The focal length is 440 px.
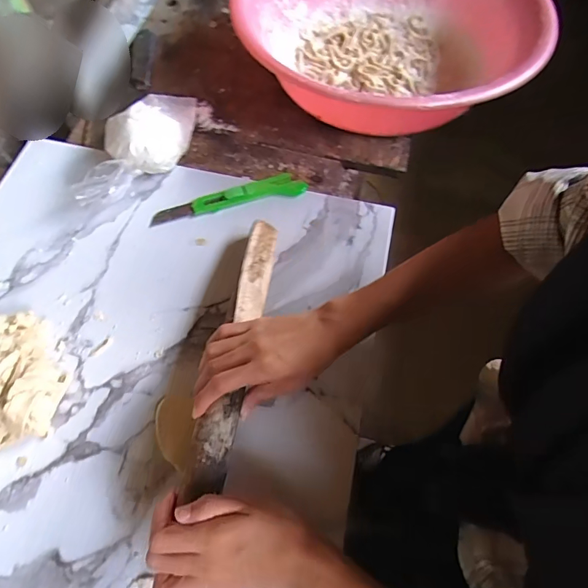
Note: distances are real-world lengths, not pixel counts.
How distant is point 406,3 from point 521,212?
552 millimetres

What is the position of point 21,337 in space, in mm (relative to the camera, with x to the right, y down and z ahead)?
(-270, 42, 432)

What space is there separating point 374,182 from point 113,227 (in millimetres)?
348

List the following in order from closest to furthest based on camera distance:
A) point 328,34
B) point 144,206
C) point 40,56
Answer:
1. point 144,206
2. point 328,34
3. point 40,56

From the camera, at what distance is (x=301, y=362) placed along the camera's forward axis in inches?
15.04

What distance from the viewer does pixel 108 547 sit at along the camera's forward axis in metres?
0.389

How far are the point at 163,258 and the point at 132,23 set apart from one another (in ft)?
6.156

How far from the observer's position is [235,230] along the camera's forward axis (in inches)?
20.37

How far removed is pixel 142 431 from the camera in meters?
0.429

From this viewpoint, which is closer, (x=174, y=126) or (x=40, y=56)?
(x=174, y=126)

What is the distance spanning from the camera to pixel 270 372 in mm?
369

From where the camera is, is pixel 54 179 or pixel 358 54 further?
pixel 358 54

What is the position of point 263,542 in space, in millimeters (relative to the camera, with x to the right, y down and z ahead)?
(-22, 181, 330)

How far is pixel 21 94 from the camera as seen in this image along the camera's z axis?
908 millimetres

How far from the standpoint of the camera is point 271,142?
23.33 inches

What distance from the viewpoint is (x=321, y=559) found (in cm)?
33.4

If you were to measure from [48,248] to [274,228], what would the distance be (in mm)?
267

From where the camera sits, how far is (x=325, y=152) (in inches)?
23.46

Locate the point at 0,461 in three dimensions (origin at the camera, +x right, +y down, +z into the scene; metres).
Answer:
(-0.274, 0.156, 0.412)

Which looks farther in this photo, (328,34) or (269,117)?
(328,34)

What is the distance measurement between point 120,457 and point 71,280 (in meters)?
0.205

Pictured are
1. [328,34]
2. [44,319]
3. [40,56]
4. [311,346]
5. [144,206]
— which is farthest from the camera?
[40,56]

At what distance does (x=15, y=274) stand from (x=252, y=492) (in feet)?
1.174
